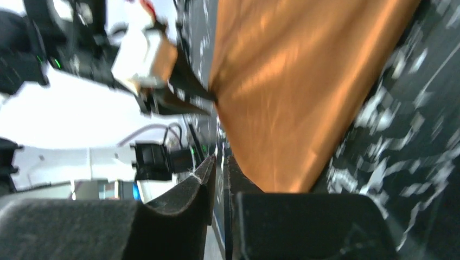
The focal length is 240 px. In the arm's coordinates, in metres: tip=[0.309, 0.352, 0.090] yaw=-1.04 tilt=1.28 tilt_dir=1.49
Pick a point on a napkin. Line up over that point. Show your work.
Napkin: pixel (293, 92)
Going straight down, the gripper lands at: (310, 146)
Error right in the picture ≈ -0.027 m
Error up in the picture ≈ 0.037 m
Picture right, in the arm's axes = (cos(yaw), sin(yaw)) = (cos(-1.04), sin(-1.04)) = (0.506, -0.862)
Picture up, in the arm's axes = (-sin(yaw), cos(yaw)) = (0.862, 0.506)
Move = error right · picture right + error up · picture up = -0.027 · (0.506, -0.862) + 0.037 · (0.862, 0.506) = (0.018, 0.042) m
Goal = tip + move = (0.309, 0.352) + (0.018, 0.042) = (0.327, 0.394) m
Length of the move = √(0.018² + 0.042²) = 0.046 m
Lined up before moving (within 0.02 m)? 0.046 ≥ 0.02, so no
